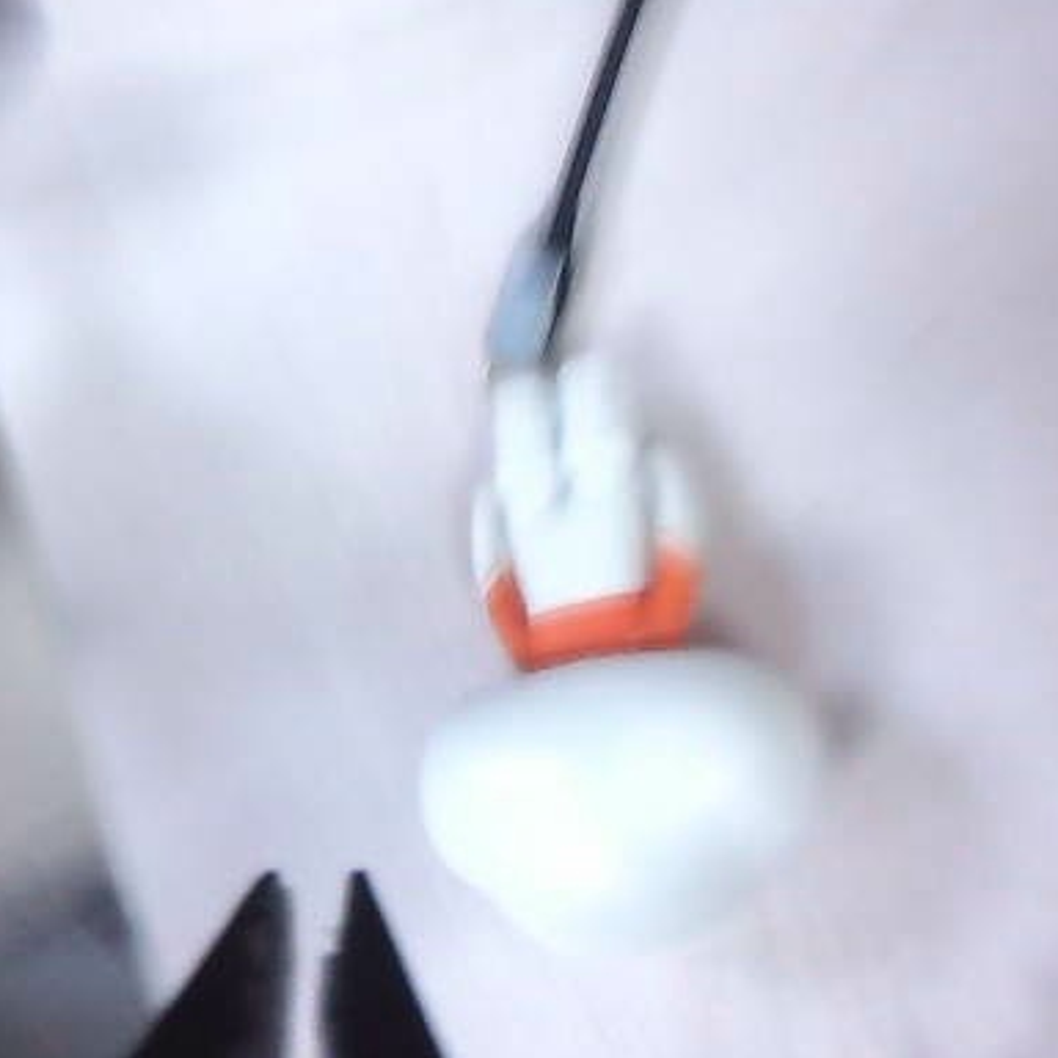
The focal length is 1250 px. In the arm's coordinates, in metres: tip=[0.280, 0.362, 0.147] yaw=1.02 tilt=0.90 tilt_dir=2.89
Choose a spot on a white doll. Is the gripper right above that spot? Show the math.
White doll: pixel (621, 789)
Where the gripper would land: (595, 849)
Gap right in the image ~ 0.003 m
Gap up in the image ~ 0.008 m
Image right, in the arm's axes = (cos(yaw), sin(yaw)) = (cos(1.02), sin(1.02)) = (0.523, 0.852)
Image up, in the arm's axes = (-sin(yaw), cos(yaw)) = (-0.852, 0.523)
Move = gap right * image right + gap up * image up = 0.003 * (0.523, 0.852) + 0.008 * (-0.852, 0.523) = (-0.005, 0.007) m
Target = tip + move = (0.280, 0.362) + (-0.005, 0.007) = (0.275, 0.369) m
Length of the move = sqrt((-0.005)**2 + 0.007**2) = 0.009 m
Lined up (within 0.02 m)? 0.009 < 0.02, so yes
